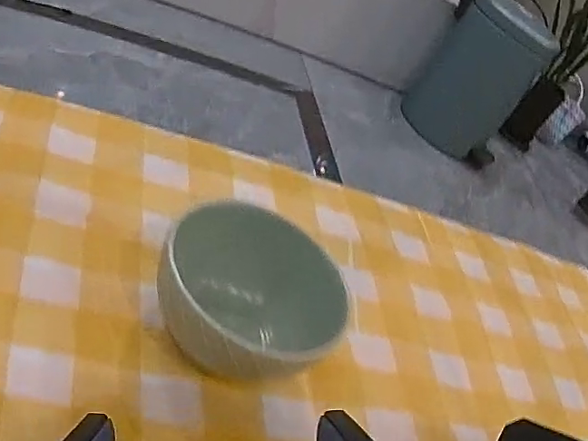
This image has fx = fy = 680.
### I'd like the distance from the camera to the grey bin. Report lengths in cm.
142.6

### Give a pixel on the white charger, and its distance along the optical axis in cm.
no white charger in this image

